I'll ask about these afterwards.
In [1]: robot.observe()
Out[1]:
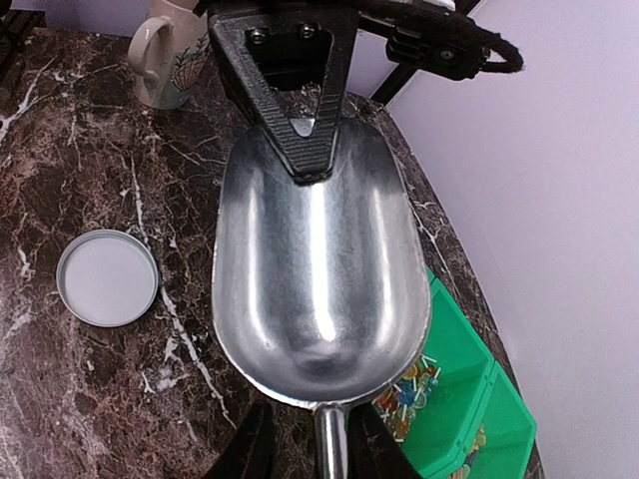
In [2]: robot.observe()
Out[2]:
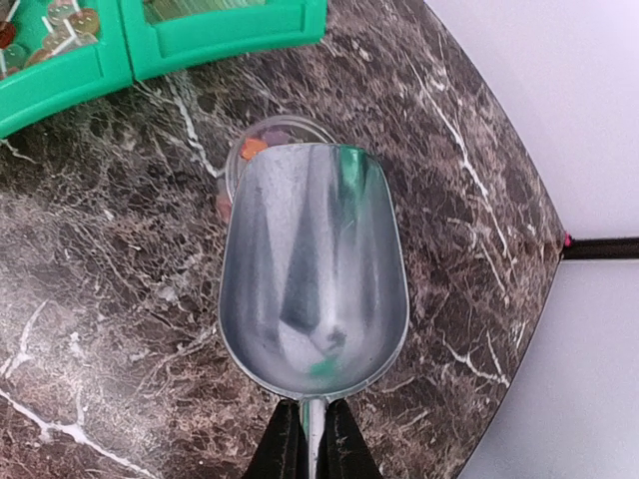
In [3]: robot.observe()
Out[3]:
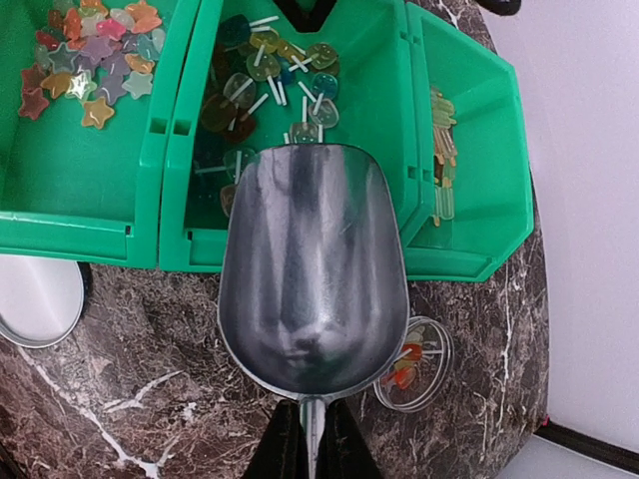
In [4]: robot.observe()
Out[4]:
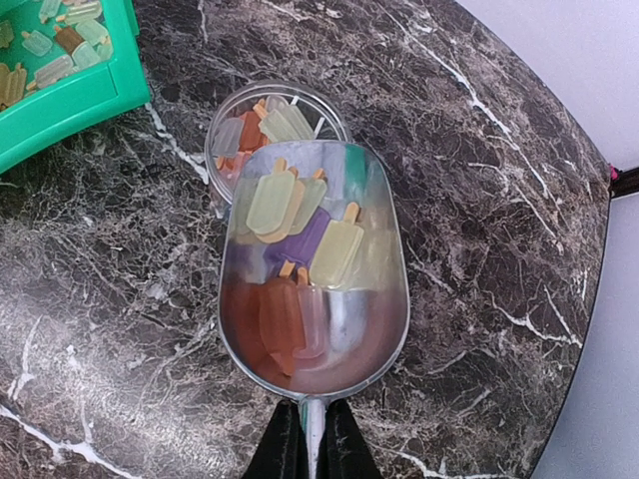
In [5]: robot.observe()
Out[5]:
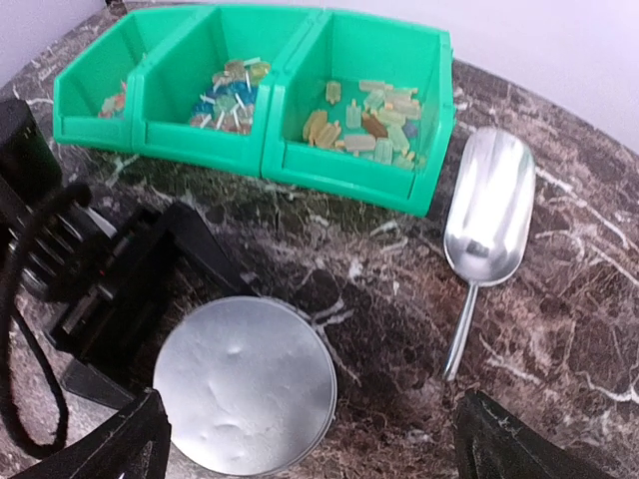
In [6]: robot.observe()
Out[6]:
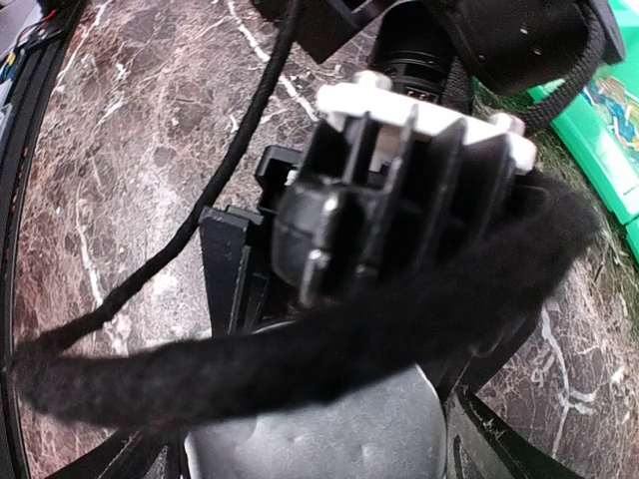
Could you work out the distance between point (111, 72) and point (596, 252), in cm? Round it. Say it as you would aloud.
Forty centimetres.
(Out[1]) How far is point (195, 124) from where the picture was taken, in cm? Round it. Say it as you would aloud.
Thirty-nine centimetres.
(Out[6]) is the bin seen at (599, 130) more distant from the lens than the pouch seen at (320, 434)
Yes.
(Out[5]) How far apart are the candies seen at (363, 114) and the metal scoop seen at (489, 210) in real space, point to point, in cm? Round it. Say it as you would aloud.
Fifteen centimetres.
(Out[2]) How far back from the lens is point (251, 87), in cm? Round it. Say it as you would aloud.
Twenty-six centimetres.
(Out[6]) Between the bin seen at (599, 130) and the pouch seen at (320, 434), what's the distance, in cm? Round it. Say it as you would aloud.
Twenty-three centimetres.
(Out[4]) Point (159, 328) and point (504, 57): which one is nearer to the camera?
Point (159, 328).
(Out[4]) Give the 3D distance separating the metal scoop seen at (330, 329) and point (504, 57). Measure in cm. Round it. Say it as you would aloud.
Forty-three centimetres.
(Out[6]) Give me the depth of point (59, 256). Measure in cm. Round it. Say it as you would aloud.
Eighteen centimetres.
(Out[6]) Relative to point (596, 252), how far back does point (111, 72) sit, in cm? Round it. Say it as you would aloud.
Seven centimetres.
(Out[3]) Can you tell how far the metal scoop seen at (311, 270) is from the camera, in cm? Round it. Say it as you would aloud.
Nine centimetres.
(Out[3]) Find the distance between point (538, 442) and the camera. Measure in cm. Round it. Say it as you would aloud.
Fifty-five centimetres.
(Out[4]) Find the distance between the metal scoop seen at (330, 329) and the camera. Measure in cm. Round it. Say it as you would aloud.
Ten centimetres.
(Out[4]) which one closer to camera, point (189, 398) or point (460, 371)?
Point (189, 398).
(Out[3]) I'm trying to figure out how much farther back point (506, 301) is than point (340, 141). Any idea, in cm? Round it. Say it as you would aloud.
Eighteen centimetres.
